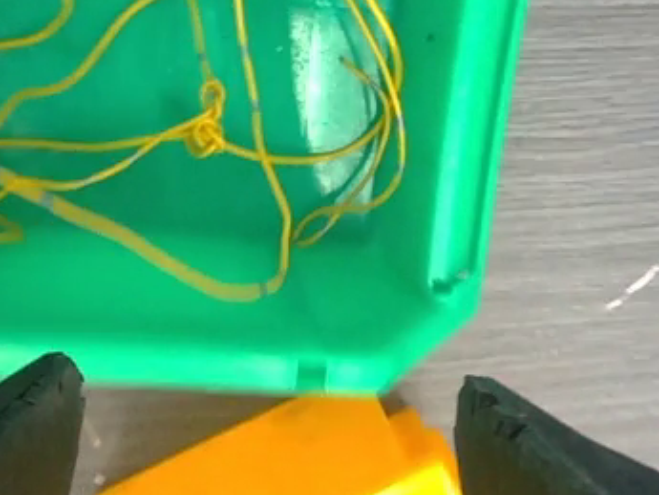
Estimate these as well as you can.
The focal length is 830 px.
pixel column 346, row 92 range from camera	244 mm.
measured depth of pixel column 224, row 417	270 mm.
pixel column 75, row 186 depth	236 mm.
depth to pixel column 505, row 337	280 mm.
Euclidean distance pixel column 104, row 25 to pixel column 75, row 186	46 mm.
pixel column 583, row 318 depth value	283 mm.
range pixel column 207, row 379 to pixel column 224, row 417	96 mm.
